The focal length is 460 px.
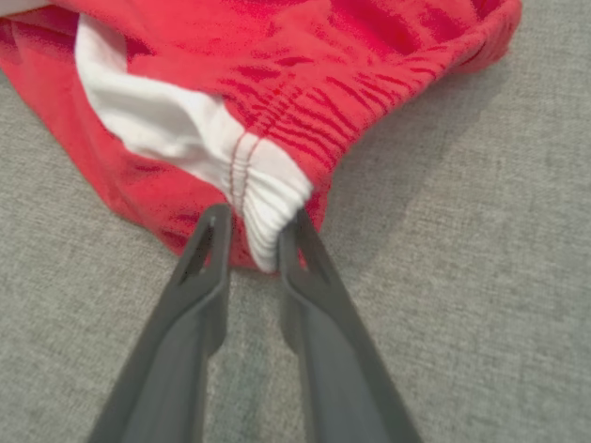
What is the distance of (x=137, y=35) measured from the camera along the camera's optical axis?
0.123 m

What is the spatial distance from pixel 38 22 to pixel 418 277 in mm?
154

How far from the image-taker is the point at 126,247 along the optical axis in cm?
13.3

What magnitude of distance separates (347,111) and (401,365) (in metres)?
0.057

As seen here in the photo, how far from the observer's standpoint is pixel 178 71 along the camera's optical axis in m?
0.107

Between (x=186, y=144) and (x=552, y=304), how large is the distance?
91 millimetres

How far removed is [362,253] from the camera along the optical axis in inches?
4.89

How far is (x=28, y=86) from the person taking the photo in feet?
0.517

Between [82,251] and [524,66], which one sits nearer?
[82,251]

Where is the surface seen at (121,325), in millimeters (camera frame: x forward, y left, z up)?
(121, 46, -28)

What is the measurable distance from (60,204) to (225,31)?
7.8 centimetres

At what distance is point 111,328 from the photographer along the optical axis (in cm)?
12.1

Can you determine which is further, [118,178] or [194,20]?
[194,20]

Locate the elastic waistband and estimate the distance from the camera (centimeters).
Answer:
(264,204), 9.1 centimeters

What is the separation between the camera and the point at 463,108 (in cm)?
14.9

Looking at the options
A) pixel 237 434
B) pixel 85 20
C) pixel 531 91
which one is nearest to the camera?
pixel 237 434

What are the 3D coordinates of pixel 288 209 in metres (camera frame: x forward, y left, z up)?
(0.090, 0.001, 0.002)

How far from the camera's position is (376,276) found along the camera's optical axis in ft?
0.395
